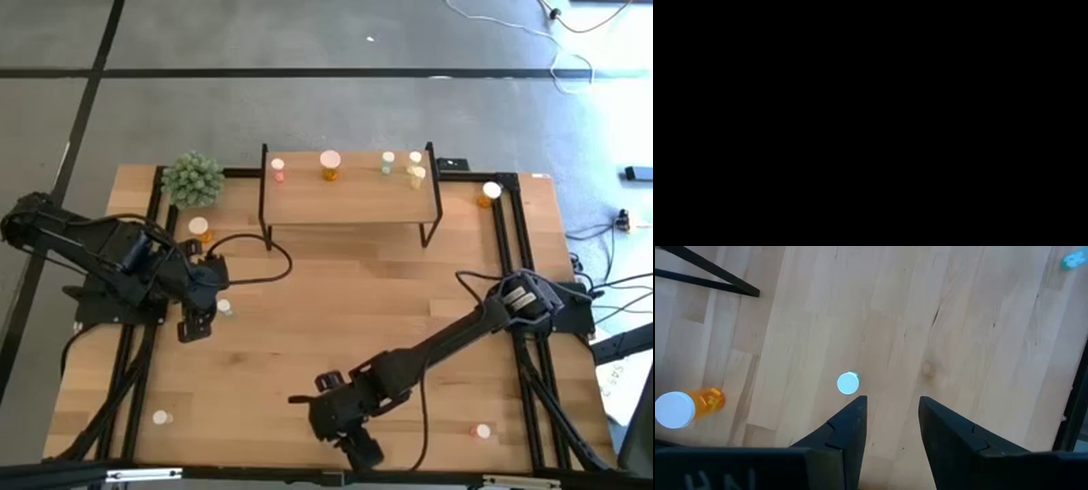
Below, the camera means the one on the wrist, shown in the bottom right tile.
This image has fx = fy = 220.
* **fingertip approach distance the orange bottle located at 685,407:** 138 mm
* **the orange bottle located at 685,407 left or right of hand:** left
